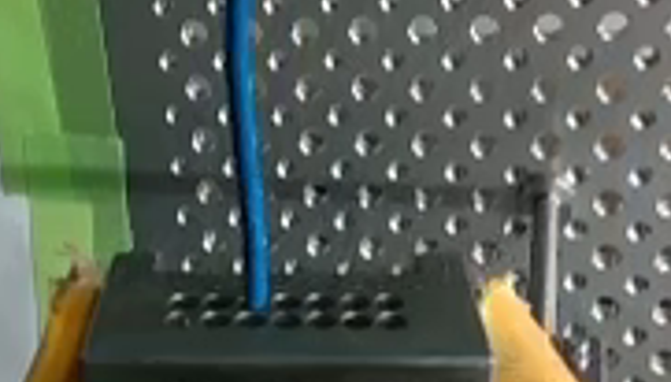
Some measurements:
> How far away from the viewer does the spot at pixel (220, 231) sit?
0.412 m.
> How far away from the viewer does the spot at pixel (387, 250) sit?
0.402 m.
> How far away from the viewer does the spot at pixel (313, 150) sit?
0.393 m.
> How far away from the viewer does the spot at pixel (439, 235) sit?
0.396 m.
